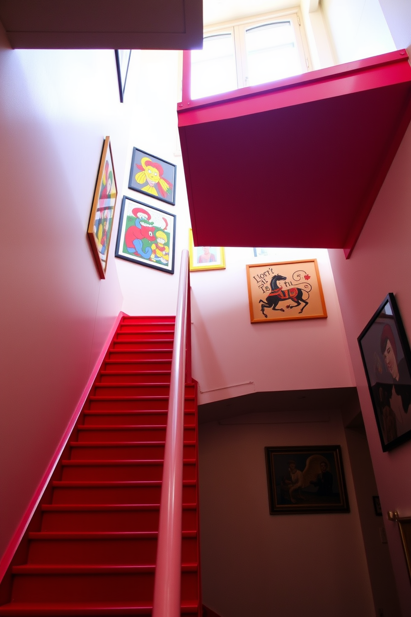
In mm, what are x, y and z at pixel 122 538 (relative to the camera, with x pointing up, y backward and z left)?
(-1202, -2098, 437)

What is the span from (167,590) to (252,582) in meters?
3.81

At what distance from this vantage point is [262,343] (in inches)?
173

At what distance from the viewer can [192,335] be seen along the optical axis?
15.0 feet

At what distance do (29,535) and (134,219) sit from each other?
4176mm

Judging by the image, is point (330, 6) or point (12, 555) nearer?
point (12, 555)

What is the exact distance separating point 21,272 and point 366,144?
2121 mm

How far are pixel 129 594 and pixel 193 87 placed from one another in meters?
2.92

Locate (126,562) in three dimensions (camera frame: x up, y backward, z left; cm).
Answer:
(-130, -205, 40)

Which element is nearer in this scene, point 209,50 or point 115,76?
point 209,50

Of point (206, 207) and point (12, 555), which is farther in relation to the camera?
point (206, 207)

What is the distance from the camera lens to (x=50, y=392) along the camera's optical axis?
248cm

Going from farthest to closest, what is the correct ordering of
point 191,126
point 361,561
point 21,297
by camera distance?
point 361,561
point 191,126
point 21,297

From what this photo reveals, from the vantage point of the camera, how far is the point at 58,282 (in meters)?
2.61

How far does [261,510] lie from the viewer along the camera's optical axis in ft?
14.1

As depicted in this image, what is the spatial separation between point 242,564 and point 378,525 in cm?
144

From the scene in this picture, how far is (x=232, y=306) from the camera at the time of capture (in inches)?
186

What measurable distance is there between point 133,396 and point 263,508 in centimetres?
207

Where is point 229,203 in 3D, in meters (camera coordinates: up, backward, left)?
(0.78, -2.99, -0.18)

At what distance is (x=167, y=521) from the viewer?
101cm

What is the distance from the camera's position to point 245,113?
7.82ft

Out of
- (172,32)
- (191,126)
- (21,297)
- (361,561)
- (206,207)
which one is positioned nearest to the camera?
(172,32)

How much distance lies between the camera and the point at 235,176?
9.00 feet
